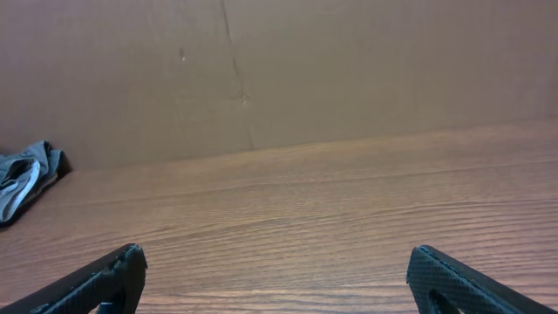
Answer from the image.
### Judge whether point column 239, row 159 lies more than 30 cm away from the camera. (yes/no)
Yes

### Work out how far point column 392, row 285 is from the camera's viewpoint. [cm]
It's roughly 28.3 cm from the lens.

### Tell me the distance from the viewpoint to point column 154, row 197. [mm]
Looks like 521 mm.

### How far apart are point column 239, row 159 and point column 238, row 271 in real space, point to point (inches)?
Best guess: 12.4 in.

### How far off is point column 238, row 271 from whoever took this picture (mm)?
About 332 mm from the camera.

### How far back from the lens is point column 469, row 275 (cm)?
I'd say 6.9 cm.

